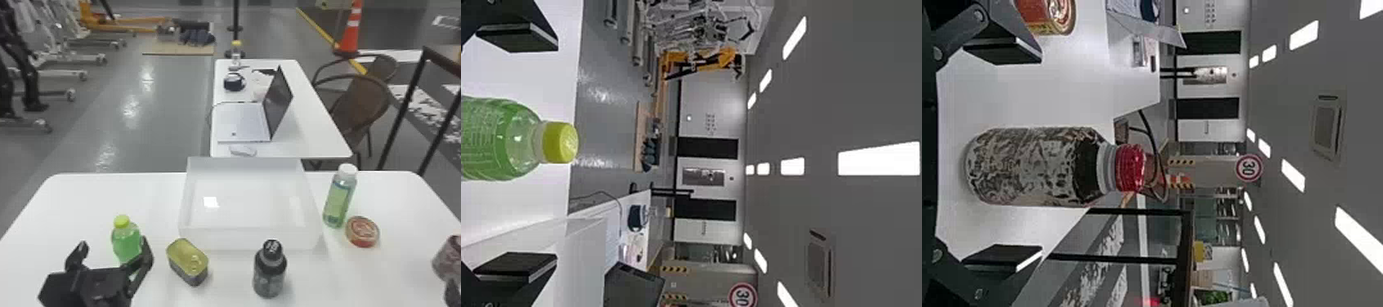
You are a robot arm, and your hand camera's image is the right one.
Tell me how wide the red cap at (1130, 167) is. In mm, please. Answer: Something like 23 millimeters.
What's the real length of the red cap at (1130, 167), longest dimension? In mm, please. Answer: About 37 millimeters, I think.
Could you estimate how far the red cap at (1130, 167) is from the camera? In mm, please. Answer: The camera is 216 millimeters from the red cap at (1130, 167).
